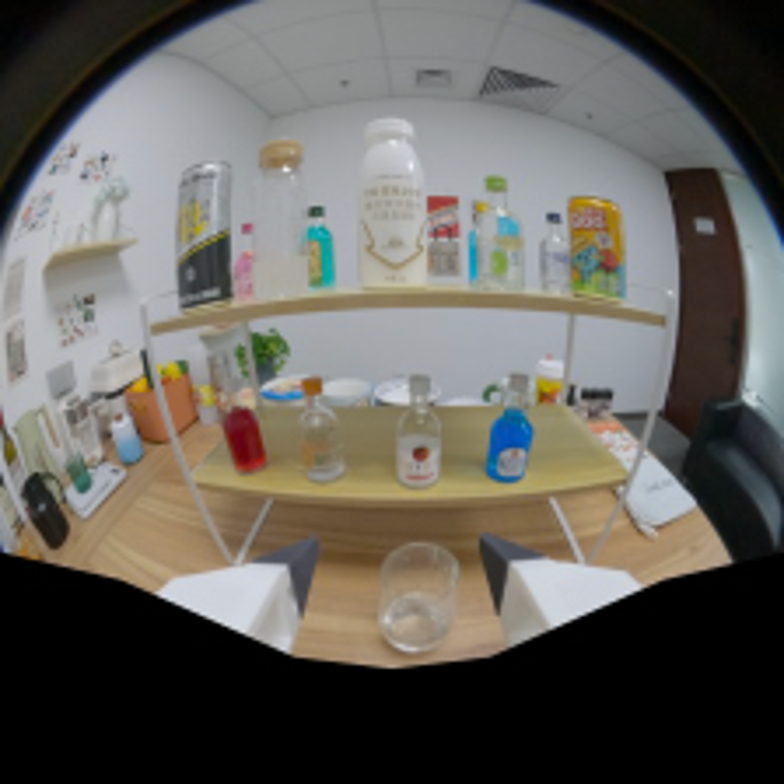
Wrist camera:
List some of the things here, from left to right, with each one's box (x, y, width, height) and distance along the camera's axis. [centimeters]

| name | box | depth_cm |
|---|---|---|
| two-tier wooden shelf | [144, 287, 532, 277] | 29.3 |
| black beverage can | [175, 161, 56, 147] | 19.1 |
| red liquid bottle | [224, 399, 42, 73] | 27.0 |
| clear glass bottle | [231, 224, 25, 77] | 30.6 |
| green potted plant | [234, 329, 56, 56] | 140.0 |
| clear glass bottle | [252, 140, 56, 161] | 19.1 |
| clear glass bottle | [301, 378, 45, 105] | 25.8 |
| teal liquid bottle | [308, 206, 28, 84] | 29.7 |
| white bottle | [357, 119, 70, 168] | 18.0 |
| clear drinking glass | [378, 542, 80, 112] | 24.9 |
| clear glass bottle | [396, 374, 45, 112] | 24.8 |
| clear glass bottle | [476, 175, 49, 115] | 19.2 |
| blue liquid bottle | [486, 374, 50, 109] | 24.8 |
| clear glass bottle | [539, 214, 31, 80] | 27.4 |
| yellow beverage can | [567, 196, 59, 105] | 17.7 |

